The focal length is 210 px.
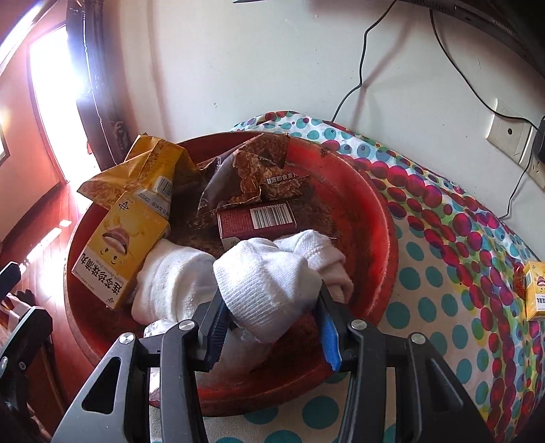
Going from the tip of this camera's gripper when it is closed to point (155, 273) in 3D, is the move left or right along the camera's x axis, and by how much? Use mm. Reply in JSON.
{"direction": "left", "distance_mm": 79}

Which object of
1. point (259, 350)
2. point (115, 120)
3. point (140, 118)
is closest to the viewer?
point (259, 350)

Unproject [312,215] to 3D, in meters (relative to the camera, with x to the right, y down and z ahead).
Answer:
(0.042, -0.016, 0.215)

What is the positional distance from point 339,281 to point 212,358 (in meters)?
0.09

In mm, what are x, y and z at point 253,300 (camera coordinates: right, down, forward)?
(-8, 31, 90)

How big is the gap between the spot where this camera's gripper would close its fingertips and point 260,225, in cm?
5.6

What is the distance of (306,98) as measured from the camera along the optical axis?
1.314 ft

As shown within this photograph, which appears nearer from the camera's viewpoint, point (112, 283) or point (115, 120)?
point (112, 283)

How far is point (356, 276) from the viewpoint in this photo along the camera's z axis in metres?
0.16

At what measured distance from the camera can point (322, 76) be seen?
341mm

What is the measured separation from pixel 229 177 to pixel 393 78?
13.69 inches

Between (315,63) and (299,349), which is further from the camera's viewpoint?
(315,63)

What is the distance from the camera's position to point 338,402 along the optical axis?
0.10m

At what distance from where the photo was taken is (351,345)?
2.69 inches

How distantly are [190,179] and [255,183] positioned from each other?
0.10 metres

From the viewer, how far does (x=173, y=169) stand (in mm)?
196

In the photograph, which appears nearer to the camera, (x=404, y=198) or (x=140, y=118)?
(x=404, y=198)

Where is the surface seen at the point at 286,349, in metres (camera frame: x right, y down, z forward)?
(0.010, 0.080, 0.127)

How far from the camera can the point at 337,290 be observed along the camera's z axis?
0.395 feet

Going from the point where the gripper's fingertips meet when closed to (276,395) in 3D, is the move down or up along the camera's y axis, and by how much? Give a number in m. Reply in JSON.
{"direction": "down", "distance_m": 0.042}

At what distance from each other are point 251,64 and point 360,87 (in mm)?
297

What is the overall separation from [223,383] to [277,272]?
0.08 m

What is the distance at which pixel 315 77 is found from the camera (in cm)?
35.1

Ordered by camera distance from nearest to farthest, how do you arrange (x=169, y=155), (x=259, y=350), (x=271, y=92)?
(x=259, y=350)
(x=169, y=155)
(x=271, y=92)

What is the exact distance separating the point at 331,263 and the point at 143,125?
5.424 feet

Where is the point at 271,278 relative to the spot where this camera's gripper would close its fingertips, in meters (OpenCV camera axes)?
(-0.001, -0.015, -0.036)

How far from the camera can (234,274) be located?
0.10 meters
